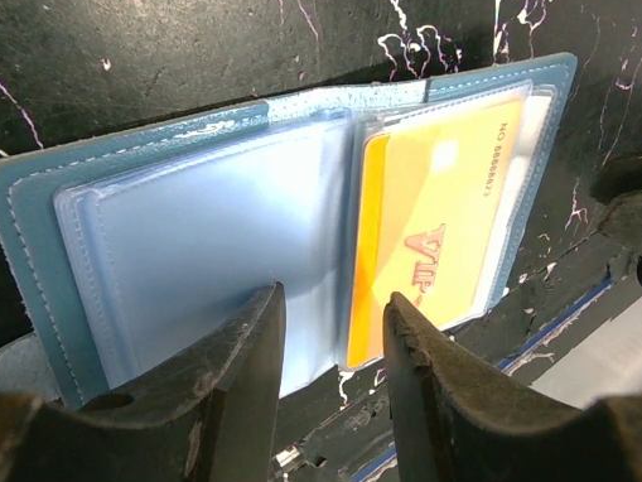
### Would you say the spot at pixel [102, 347] or the spot at pixel [433, 440] is farther from the camera? Reply in plain English.
Depth comparison of the spot at pixel [102, 347] and the spot at pixel [433, 440]: the farther is the spot at pixel [102, 347].

### What is the distance between the camera and the spot at pixel [295, 154]? Reply in plain English.
In camera coordinates, the spot at pixel [295, 154] has a depth of 13.2 cm.

### Would the spot at pixel [22, 111] be farther from the viewpoint than the spot at pixel [66, 323]?
No

### Is the camera closer to the spot at pixel [25, 379] than to the spot at pixel [14, 123]?
No

### I want to know how far the spot at pixel [433, 440] is from the spot at pixel [14, 123]. Reply in plain English.
The distance of the spot at pixel [433, 440] from the spot at pixel [14, 123] is about 8.6 cm.

### Find the distance between the spot at pixel [66, 323] and the spot at pixel [25, 379]. Reply in plain English.
A string stretched from the spot at pixel [66, 323] to the spot at pixel [25, 379] would measure 1.9 cm.

